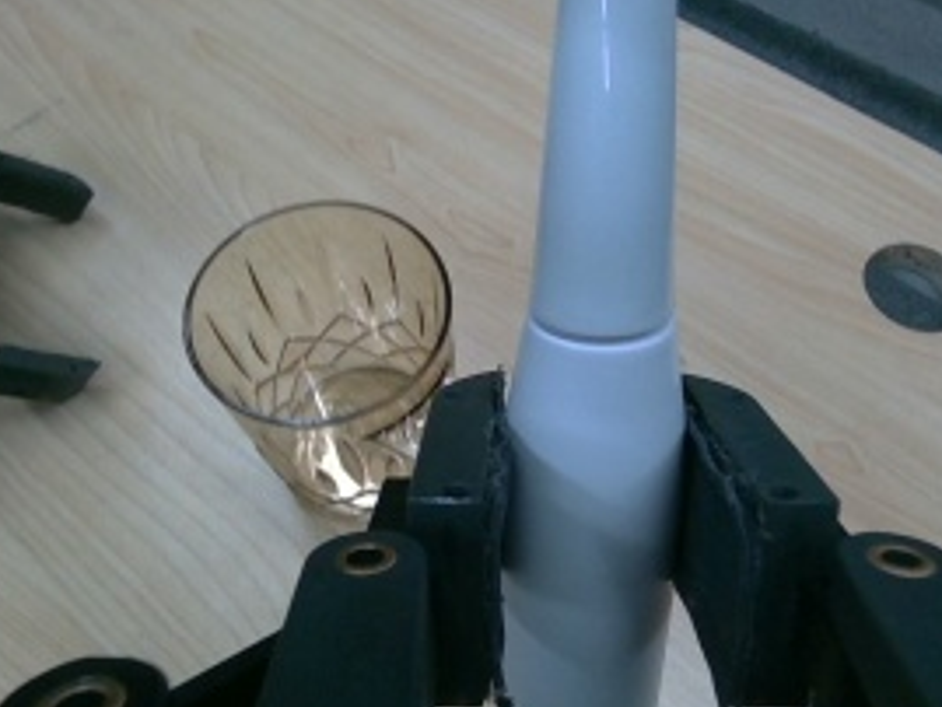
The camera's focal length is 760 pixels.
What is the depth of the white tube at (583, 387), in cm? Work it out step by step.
Real size ~ 1.9 cm
Endpoints: (513, 386), (681, 390)
Size in pixels = sqrt((681 - 513)**2 + (390 - 386)**2) = 168 px
Depth = focal length * real size / size in pixels = 760 * 1.9 / 168 = 8.6 cm
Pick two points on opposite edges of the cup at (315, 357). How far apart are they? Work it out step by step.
Real size ~ 7.7 cm
Endpoints: (239, 422), (438, 256)
Size in pixels = sqrt((438 - 239)**2 + (422 - 256)**2) = 259 px
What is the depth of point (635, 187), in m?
0.078
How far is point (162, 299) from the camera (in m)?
0.336
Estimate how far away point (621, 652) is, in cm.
9.7
